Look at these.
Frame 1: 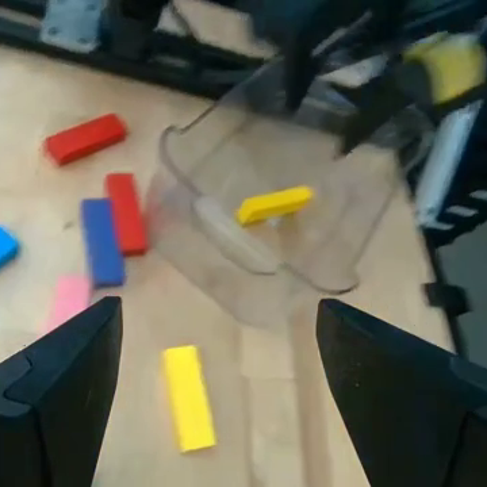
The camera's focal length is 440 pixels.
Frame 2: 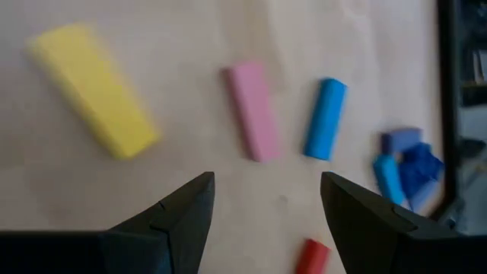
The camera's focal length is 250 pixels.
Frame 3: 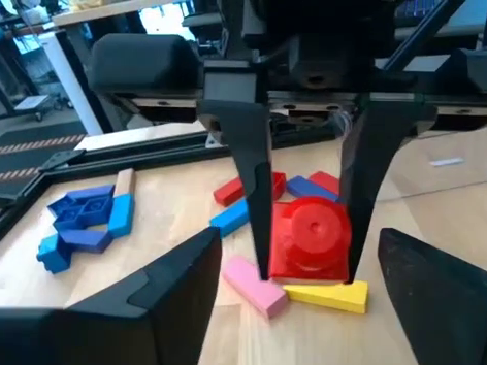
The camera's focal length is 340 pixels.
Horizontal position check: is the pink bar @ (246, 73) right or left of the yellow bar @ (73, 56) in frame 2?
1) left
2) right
2) right
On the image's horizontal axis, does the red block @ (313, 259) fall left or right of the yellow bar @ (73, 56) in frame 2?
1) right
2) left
1) right
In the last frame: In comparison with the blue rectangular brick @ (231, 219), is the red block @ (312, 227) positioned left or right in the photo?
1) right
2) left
1) right
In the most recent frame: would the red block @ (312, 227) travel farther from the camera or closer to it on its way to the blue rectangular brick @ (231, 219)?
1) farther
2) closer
1) farther
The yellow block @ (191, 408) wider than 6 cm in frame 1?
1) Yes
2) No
2) No
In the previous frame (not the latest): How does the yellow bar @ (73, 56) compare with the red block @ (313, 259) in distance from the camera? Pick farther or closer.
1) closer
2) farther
1) closer
